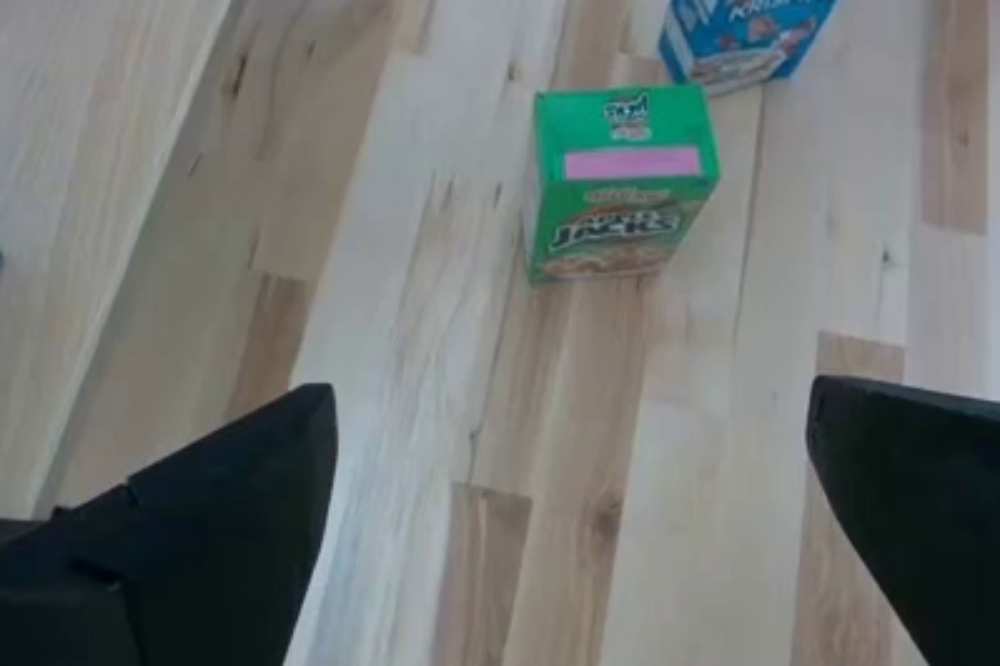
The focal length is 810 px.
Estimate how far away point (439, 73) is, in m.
0.475
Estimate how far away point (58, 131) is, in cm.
28.9
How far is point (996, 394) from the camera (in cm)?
42.1
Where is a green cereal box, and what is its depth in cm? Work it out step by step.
Location: (625, 146)
Endpoints: (540, 187), (717, 177)
Apparent size = sqrt((717 - 540)**2 + (187 - 177)**2) = 177 px
True size ~ 7.1 cm
Depth = focal length * true size / apparent size = 810 * 7.1 / 177 = 32.5 cm
